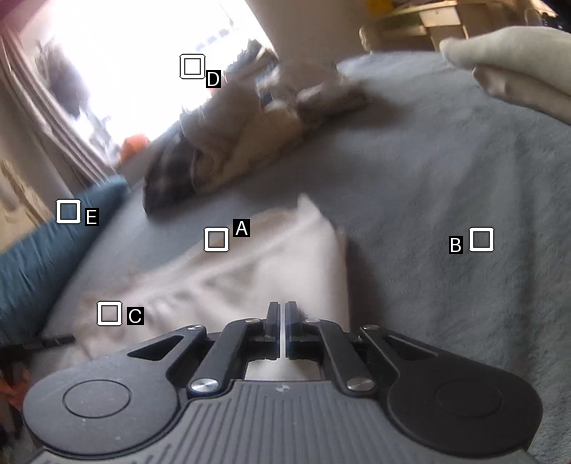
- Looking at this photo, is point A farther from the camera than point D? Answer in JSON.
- {"value": false}
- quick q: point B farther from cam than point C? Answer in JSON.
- {"value": false}
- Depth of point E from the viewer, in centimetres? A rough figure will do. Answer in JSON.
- {"value_cm": 80}
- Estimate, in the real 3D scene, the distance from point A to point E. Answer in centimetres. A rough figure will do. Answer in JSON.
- {"value_cm": 95}
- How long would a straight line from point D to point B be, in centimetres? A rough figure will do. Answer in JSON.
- {"value_cm": 244}
